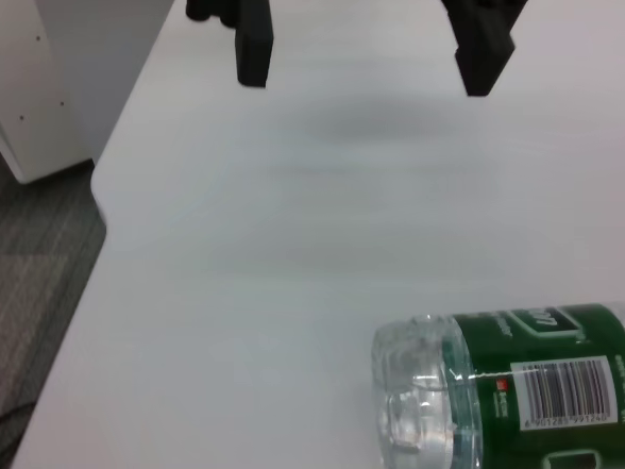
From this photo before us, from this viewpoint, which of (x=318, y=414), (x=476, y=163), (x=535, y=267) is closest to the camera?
(x=318, y=414)

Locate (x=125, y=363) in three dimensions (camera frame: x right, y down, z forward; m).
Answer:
(-0.084, 0.058, 0.291)

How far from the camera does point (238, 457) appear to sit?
0.254m

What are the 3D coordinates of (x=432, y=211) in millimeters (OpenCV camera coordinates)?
(67, -13, 359)

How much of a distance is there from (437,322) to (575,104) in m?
0.268

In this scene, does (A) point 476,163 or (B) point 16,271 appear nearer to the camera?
(A) point 476,163

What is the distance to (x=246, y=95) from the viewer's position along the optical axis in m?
0.458

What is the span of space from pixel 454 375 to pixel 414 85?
0.951 feet

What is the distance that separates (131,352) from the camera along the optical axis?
29.5cm

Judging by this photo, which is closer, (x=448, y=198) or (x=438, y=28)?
(x=448, y=198)

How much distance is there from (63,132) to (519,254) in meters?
1.495

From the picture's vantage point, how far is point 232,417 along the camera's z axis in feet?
0.880

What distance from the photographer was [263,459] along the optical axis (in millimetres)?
253

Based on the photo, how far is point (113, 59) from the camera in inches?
31.19

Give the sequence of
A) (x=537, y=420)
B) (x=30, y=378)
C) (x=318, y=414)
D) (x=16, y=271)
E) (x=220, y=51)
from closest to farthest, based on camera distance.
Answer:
(x=537, y=420) < (x=318, y=414) < (x=220, y=51) < (x=30, y=378) < (x=16, y=271)

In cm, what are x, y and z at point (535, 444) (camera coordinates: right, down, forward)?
(7.0, 6.6, 20.2)

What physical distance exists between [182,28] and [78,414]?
1.189ft

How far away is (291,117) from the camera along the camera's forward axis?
0.435 metres

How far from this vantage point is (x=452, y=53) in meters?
0.487

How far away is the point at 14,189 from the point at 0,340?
1.723 ft

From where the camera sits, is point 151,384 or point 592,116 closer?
point 151,384

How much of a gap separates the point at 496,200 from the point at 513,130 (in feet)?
0.237

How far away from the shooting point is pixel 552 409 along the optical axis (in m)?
0.202
